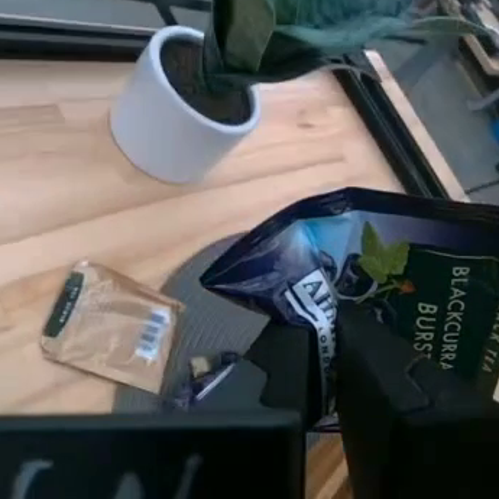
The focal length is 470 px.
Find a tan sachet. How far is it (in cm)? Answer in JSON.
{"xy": [107, 334], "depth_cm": 27.9}
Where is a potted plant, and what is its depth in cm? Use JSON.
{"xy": [291, 22], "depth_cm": 27.1}
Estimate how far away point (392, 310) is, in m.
0.106
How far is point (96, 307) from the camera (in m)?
0.282
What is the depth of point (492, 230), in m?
0.106
